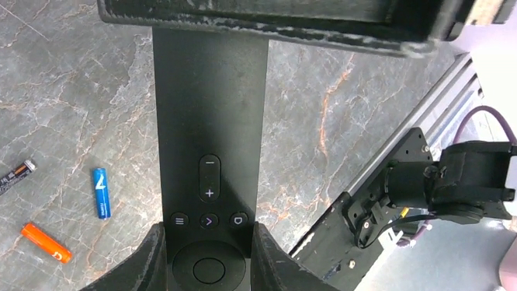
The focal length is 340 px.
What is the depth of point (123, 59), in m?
0.296
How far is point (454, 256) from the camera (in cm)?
57.6
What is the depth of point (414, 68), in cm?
50.3
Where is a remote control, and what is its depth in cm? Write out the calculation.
Position in the image: (209, 124)
Endpoints: (161, 176), (258, 177)
Size in the image = √((258 - 161)² + (177 - 176)²) = 97 px
Physical size ≈ 3.7 cm
Distance from the camera = focal length · physical size / size in the image = 340 · 3.7 / 97 = 13.0 cm
